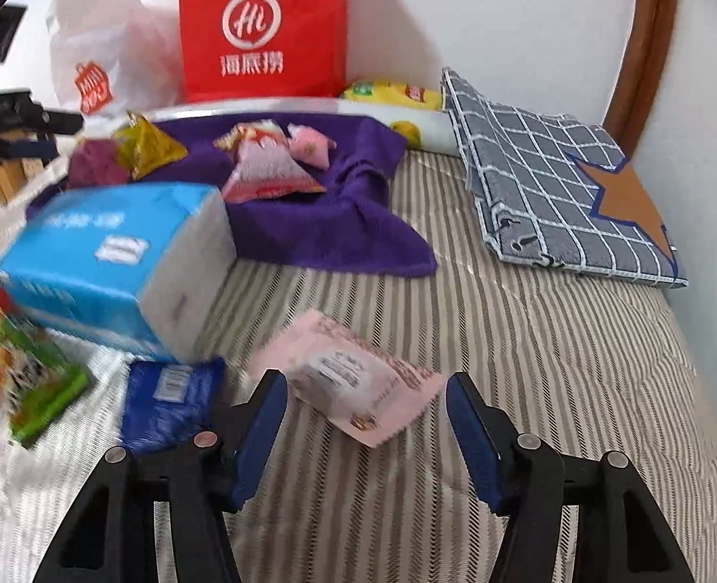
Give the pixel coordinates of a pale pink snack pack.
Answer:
[353,375]

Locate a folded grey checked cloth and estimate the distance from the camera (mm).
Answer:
[559, 162], 295 mm

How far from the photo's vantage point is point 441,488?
11.3cm

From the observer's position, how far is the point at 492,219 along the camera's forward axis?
0.216 meters

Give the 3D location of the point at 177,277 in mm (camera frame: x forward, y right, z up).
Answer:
(128, -81, 7)

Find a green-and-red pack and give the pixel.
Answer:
(24, 373)

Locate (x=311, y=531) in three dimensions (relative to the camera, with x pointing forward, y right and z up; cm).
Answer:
(9.8, -1.8, -9.2)

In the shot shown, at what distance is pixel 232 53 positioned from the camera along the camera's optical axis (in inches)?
12.44

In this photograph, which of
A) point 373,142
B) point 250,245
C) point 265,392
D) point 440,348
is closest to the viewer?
point 265,392

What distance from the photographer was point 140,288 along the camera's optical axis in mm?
104

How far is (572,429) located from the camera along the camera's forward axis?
0.131 metres

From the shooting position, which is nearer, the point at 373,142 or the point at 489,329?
the point at 489,329

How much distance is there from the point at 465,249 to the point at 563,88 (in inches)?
16.57

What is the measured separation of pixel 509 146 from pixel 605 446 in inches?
11.37

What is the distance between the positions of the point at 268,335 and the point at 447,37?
479 mm

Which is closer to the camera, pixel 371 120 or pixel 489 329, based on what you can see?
pixel 489 329

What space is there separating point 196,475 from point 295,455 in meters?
0.070

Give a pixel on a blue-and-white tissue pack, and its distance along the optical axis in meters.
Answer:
[118, 263], 0.109 meters

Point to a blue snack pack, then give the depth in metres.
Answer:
[170, 399], 0.112 metres

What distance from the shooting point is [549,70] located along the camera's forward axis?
13.98 inches

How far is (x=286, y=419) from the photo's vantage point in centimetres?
13.1

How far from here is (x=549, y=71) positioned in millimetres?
356
